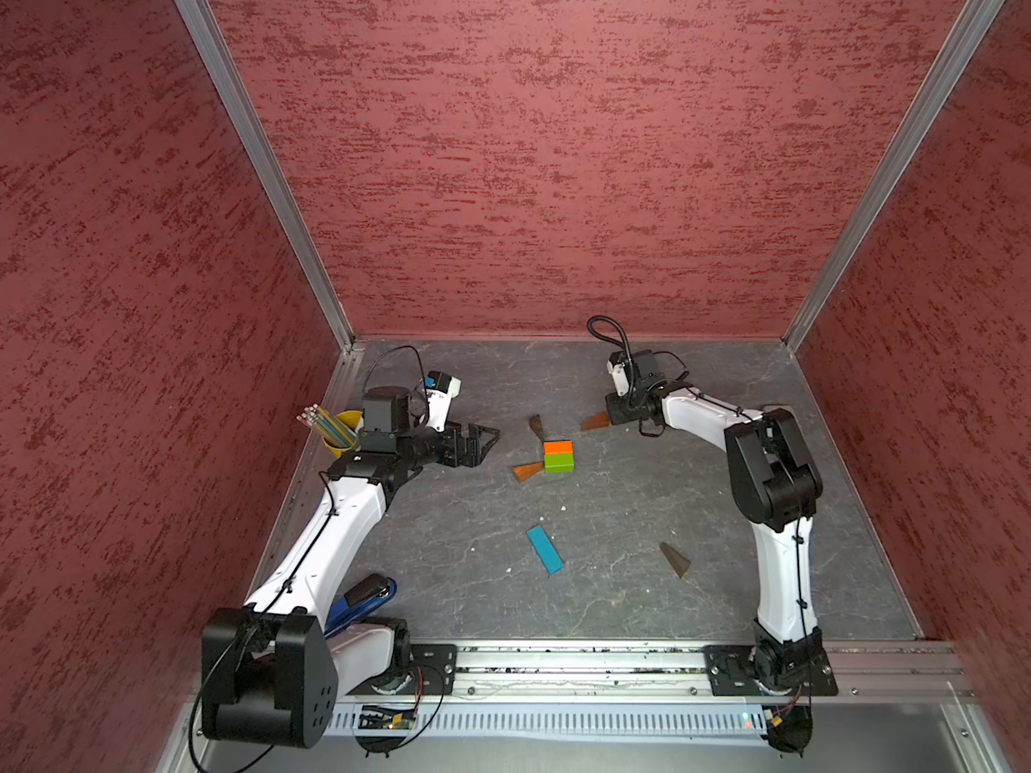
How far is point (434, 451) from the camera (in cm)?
71.4
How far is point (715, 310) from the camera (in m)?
1.189
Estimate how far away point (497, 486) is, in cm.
96.8
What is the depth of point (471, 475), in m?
0.982
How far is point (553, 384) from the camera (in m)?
1.145
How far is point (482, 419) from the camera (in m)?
1.072
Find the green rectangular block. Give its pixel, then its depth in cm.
(553, 463), 96.8 cm
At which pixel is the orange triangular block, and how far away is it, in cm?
(522, 473), 96.0 cm
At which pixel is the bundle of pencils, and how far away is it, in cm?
(332, 426), 89.1 cm
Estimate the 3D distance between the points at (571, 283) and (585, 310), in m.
0.097
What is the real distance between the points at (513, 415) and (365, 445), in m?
0.474
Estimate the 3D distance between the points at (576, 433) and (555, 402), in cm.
9.9
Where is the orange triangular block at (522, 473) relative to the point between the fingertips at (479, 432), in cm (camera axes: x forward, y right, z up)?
13.5, 6.9, -9.8
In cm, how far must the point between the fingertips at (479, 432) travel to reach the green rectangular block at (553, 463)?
21.0
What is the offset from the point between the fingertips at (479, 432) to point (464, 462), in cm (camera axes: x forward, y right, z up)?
-8.7, -1.0, -3.9
